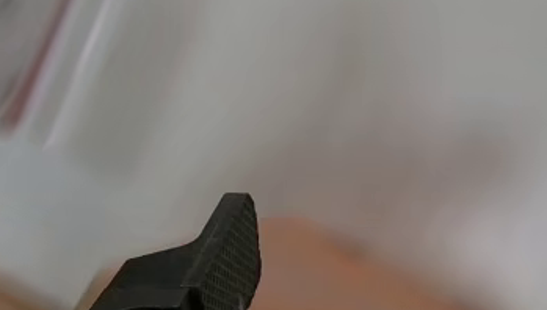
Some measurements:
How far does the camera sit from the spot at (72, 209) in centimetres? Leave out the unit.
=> 44.3
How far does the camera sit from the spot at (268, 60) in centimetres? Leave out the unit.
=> 42.1
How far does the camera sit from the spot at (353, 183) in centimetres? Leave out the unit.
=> 42.1
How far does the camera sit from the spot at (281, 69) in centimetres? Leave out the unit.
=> 42.1
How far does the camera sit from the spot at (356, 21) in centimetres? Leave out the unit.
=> 41.3
